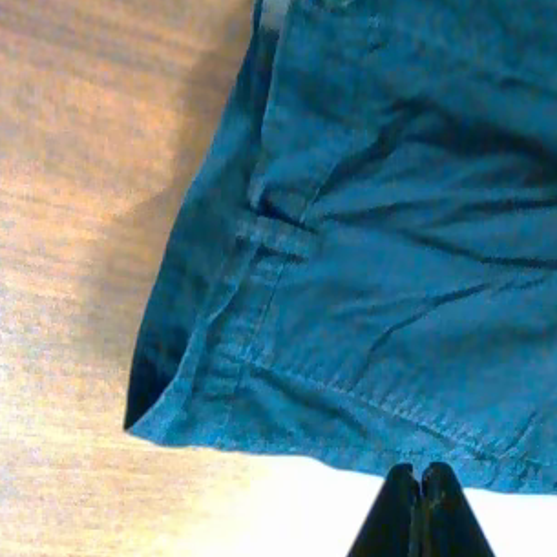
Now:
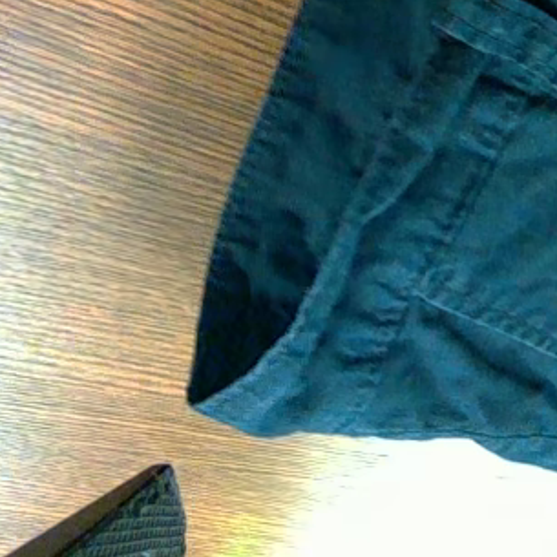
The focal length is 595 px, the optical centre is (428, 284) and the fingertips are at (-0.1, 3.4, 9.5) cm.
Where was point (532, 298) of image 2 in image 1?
[314, 356]
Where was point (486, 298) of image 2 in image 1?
[289, 359]
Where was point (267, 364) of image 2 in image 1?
[165, 396]
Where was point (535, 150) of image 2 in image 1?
[296, 280]
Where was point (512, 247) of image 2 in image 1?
[296, 329]
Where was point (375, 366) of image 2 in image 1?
[227, 400]
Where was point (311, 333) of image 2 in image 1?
[187, 378]
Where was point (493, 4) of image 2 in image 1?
[256, 220]
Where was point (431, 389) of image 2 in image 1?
[266, 416]
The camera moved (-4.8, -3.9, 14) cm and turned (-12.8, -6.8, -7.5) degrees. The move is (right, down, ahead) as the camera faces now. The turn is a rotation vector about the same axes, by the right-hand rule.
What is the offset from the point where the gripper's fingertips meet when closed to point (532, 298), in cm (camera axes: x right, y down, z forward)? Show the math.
Same point in image 1: (314, 356)
Lens distortion: small
Without the rotation = (314, 356) rotated by (12.8, 6.8, 7.5) degrees = (386, 212)
Disparity in x = 386 − 532 = -146 px
Pixels from centre = 386 − 428 = -42 px
Depth = (focal length × move right − pixels from centre × move ahead) ÷ disparity = (595 × (-4.8) − (-42) × 14) ÷ (-146) = (-2856 − (-588)) ÷ (-146) = -2268 ÷ (-146) = 15.5 cm
Right of the camera = (x − centre x) × depth ÷ focal length = (532 − 428) × 15.5 ÷ 595 = 2.7 cm
Down from the camera = (y − centre y) × depth ÷ focal length = (298 − 284) × 15.5 ÷ 595 = 0.4 cm
From the fingertips = (right, down, depth) − fingertips = (2.7, 0.4, 15.5) − (-0.1, 3.4, 9.5) = (2.8, -3.0, 6.0) cm
Would closing now pinch that exact spot? no
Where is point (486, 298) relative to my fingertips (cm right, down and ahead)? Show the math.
Same point in image 1: (289, 359)
Lens distortion: small
Without the rotation = (289, 359) rotated by (12.8, 6.8, 7.5) degrees = (362, 212)
Disparity in x = 362 − 486 = -124 px
Pixels from centre = 362 − 428 = -66 px
Depth = (focal length × move right − pixels from centre × move ahead) ÷ disparity = (595 × (-4.8) − (-66) × 14) ÷ (-124) = (-2856 − (-924)) ÷ (-124) = -1932 ÷ (-124) = 15.6 cm
Right of the camera = (x − centre x) × depth ÷ focal length = (486 − 428) × 15.6 ÷ 595 = 1.5 cm
Down from the camera = (y − centre y) × depth ÷ focal length = (298 − 284) × 15.6 ÷ 595 = 0.4 cm
From the fingertips = (right, down, depth) − fingertips = (1.5, 0.4, 15.6) − (-0.1, 3.4, 9.5) = (1.6, -3.0, 6.1) cm
Would closing now pinch that exact spot? no
